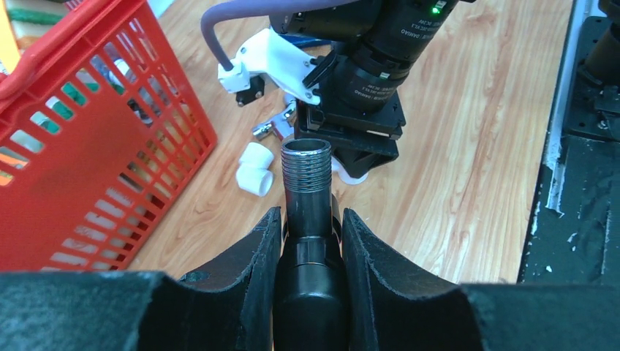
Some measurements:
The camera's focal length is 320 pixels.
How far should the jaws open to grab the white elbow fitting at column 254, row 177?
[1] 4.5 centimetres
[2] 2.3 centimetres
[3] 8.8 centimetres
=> [1]
